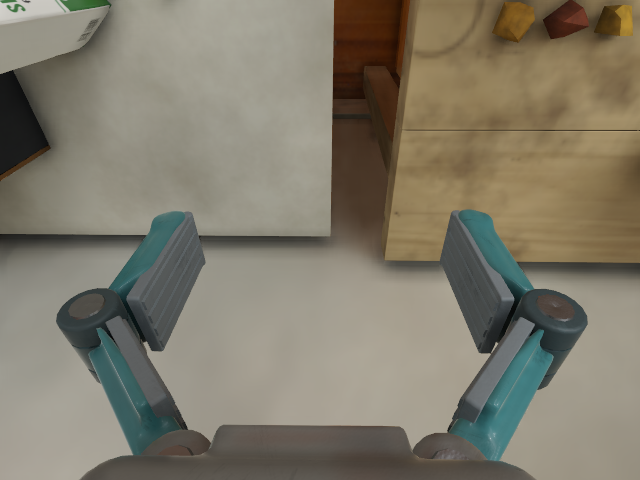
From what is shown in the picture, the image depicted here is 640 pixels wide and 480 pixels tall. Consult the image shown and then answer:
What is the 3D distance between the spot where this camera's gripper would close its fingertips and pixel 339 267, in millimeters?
424

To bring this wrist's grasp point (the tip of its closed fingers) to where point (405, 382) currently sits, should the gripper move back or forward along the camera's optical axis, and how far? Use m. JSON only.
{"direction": "forward", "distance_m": 0.265}

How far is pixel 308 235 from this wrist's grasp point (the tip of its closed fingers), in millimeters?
452

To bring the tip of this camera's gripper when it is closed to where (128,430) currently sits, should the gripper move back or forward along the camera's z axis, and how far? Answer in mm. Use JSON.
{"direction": "back", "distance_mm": 61}

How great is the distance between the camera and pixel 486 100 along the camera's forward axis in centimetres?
39.6

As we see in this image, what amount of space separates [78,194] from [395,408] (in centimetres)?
54.2

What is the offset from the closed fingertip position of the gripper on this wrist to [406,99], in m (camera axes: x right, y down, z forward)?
(0.096, -0.155, 0.261)

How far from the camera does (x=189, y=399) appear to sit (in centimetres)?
38.7

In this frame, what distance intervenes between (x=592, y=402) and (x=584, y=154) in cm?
28.2

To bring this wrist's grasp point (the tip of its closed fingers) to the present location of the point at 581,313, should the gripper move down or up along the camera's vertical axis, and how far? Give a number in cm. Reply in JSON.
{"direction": "down", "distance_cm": 1.9}

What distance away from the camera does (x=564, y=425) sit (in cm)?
36.3

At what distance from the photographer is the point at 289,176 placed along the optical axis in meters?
0.524

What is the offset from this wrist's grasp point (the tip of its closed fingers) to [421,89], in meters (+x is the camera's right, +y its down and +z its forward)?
(0.110, -0.164, 0.254)

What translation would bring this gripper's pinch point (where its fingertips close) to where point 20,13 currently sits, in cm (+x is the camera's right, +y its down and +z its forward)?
(-23.8, -17.9, 14.7)

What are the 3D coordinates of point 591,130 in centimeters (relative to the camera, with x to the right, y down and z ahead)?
(31.5, -12.7, 41.5)

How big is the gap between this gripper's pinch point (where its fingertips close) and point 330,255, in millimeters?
446

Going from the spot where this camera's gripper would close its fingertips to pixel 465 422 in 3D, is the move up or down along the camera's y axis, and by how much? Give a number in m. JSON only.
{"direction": "down", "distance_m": 0.039}

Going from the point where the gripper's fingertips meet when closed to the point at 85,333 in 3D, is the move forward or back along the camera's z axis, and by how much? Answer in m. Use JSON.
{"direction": "back", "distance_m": 0.048}

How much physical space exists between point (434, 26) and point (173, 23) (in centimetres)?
28.9

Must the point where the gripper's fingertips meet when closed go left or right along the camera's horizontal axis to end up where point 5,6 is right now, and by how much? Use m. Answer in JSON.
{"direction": "left", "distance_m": 0.242}
